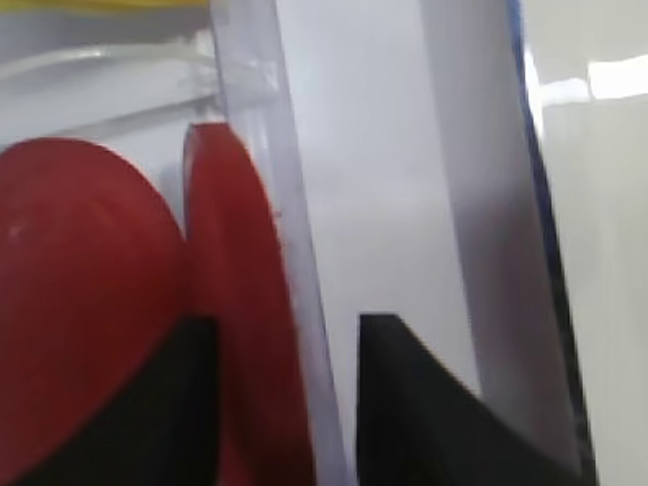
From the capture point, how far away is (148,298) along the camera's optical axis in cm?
16.3

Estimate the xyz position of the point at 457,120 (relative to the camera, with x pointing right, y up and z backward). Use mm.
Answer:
(28, 26, -168)

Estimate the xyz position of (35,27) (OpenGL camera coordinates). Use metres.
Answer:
(-0.076, 0.057, -0.204)

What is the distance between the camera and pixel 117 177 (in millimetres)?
160

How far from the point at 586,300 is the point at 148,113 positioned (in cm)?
10.9

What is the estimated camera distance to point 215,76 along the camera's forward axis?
0.614 feet

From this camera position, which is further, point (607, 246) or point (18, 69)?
point (18, 69)

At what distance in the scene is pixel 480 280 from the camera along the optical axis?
170 millimetres

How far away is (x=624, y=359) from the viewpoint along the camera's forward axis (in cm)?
15.8

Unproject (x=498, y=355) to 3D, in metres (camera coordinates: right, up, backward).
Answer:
(0.036, -0.023, -0.170)

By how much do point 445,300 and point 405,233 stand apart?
17 millimetres

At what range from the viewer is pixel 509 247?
16.7cm

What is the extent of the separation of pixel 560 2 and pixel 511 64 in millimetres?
15

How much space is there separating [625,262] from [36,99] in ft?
0.484

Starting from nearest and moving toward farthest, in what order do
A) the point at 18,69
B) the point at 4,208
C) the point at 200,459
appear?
the point at 200,459
the point at 4,208
the point at 18,69

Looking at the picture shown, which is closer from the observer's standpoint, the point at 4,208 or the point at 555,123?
the point at 4,208

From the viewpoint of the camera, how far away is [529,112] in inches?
6.39

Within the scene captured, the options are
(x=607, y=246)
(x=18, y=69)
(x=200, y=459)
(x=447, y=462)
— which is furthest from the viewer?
(x=18, y=69)

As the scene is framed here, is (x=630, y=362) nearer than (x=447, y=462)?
No

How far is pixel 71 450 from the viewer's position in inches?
3.18

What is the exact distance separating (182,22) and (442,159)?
7.2 centimetres

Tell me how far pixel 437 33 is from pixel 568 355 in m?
0.071

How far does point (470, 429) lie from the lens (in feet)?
0.281
